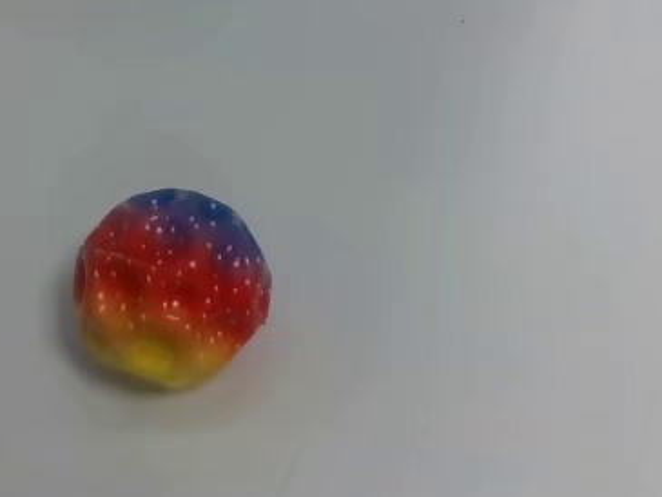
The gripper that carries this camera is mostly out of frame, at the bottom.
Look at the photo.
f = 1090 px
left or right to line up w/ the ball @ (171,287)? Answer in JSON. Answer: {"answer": "left"}
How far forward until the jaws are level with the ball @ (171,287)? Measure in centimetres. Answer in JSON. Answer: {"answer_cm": 22.0}
